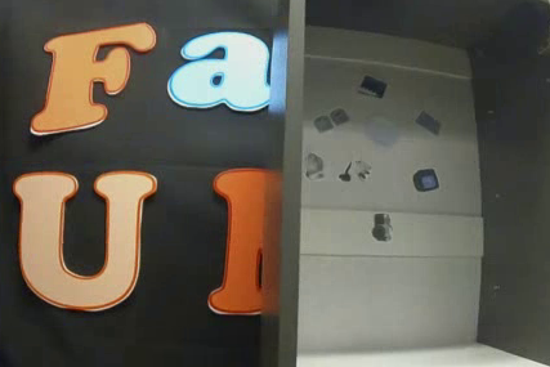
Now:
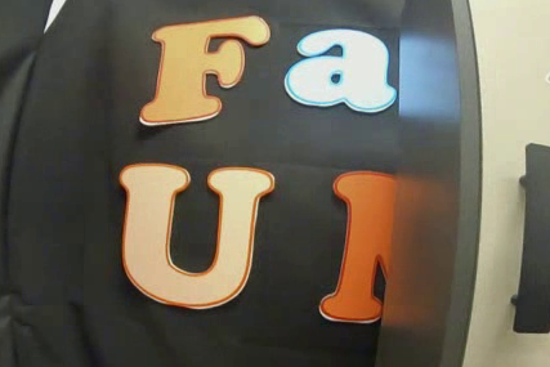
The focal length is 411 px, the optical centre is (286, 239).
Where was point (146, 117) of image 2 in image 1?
[36, 127]
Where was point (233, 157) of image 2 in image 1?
[119, 162]
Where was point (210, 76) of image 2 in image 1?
[97, 84]
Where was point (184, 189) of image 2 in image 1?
[73, 196]
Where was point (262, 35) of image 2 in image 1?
[148, 41]
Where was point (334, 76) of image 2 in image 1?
[215, 78]
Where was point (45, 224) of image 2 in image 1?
out of view
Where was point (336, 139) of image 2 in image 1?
[216, 139]
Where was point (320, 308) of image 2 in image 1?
[208, 303]
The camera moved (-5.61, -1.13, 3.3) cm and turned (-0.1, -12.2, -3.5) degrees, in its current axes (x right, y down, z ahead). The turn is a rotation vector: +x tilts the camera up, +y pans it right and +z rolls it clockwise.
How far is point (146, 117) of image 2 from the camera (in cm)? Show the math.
Match in image 1: (36, 127)
Lens distortion: too large to triangulate
Depth by eye ~ 85.0 cm
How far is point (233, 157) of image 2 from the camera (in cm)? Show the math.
Match in image 1: (119, 162)
Lens distortion: too large to triangulate
Depth by eye ~ 81.6 cm
